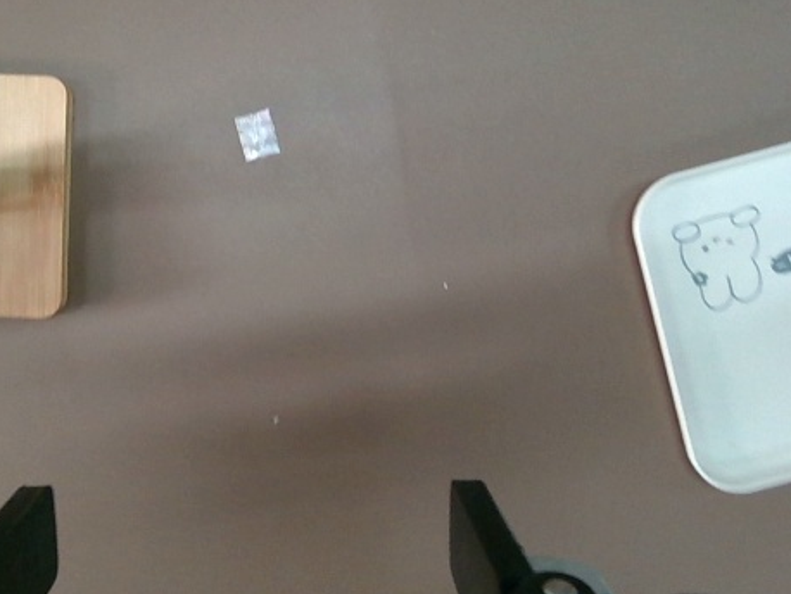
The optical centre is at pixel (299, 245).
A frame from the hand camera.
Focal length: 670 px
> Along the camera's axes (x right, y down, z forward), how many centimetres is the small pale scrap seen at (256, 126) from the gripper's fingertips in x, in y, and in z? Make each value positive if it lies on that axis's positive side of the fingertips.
[-1.8, -14.1, 28.2]
